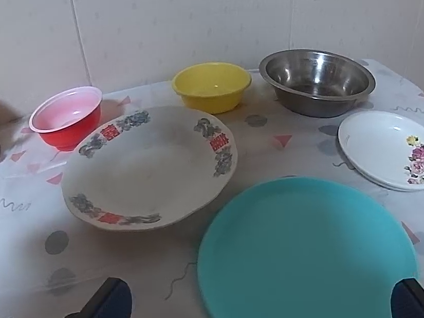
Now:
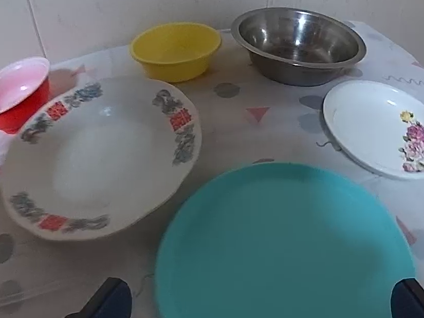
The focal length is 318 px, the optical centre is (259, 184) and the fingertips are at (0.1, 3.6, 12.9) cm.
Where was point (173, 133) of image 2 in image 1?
[213, 152]
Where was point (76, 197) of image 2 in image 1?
[129, 200]
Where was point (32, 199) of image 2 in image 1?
[89, 200]
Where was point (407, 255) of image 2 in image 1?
[411, 254]
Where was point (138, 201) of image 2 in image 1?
[184, 204]
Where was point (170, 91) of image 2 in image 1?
[210, 119]
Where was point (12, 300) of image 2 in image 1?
[64, 284]
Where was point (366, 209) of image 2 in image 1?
[374, 216]
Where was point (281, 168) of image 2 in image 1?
[302, 182]
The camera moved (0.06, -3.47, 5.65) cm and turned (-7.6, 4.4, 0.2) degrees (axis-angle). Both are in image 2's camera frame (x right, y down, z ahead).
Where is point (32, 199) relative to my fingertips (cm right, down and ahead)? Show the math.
Same point in image 1: (89, 200)
Lens distortion: noticeable, but triangulation still works here
With the camera's turn undone = (89, 200) rotated by (7.6, -4.4, -0.2) degrees = (56, 158)
Disparity in y = 158 − 199 = -41 px
Pixels from centre = 158 − 184 = -26 px
Depth = (focal length × move down − pixels from centre × move ahead) / disparity = (318 × (-3.47) − (-26) × 5.65) / (-41) = (-1103.46 − (-146.9)) / (-41) = -956.56 / (-41) = 23.3 cm
Right of the camera ≈ -20.5 cm
Down from the camera ≈ 1.3 cm
Offset = (right, down, depth) − fingertips = (-20.5, 1.3, 23.3) − (0.1, 3.6, 12.9) = (-20.6, -2.3, 10.4) cm
Is that point where the fingertips would close? no
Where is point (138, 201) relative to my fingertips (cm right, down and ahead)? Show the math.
Same point in image 1: (184, 204)
Lens distortion: small
With the camera's turn undone = (184, 204) rotated by (7.6, -4.4, -0.2) degrees = (158, 162)
Disparity in y = 162 − 201 = -39 px
Pixels from centre = 162 − 184 = -22 px
Depth = (focal length × move down − pixels from centre × move ahead) / disparity = (318 × (-3.47) − (-22) × 5.65) / (-39) = (-1103.46 − (-124.3)) / (-39) = -979.16 / (-39) = 25.1 cm
Right of the camera ≈ -10.0 cm
Down from the camera ≈ 1.4 cm
Offset = (right, down, depth) − fingertips = (-10.0, 1.4, 25.1) − (0.1, 3.6, 12.9) = (-10.1, -2.2, 12.2) cm
Is that point where the fingertips would close? no
